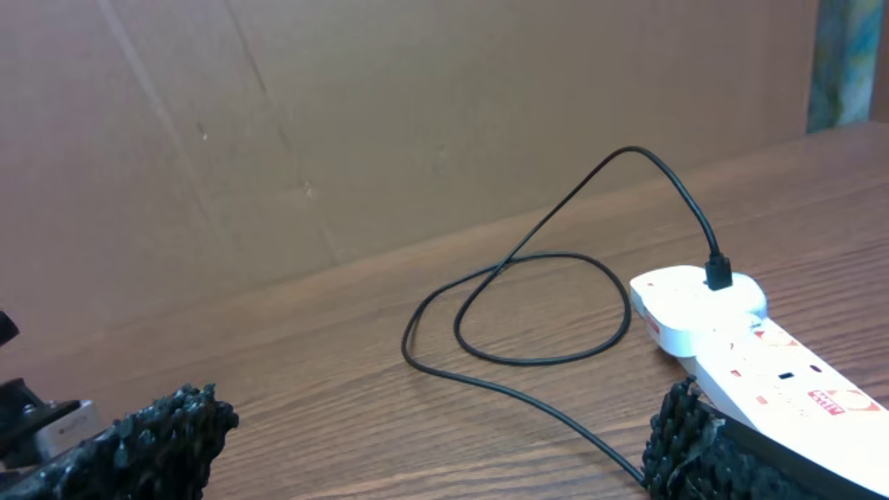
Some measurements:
**Question:** If you index the photo as a matrix with rows counted from the top, does the connector seen at (717,265) sit in an earlier row than the white adapter seen at (770,384)?
**Answer:** yes

**Question:** Which way must the camera pan, right or left, for the connector seen at (717,265) to leave the frame without ever passing the middle?
**Answer:** left

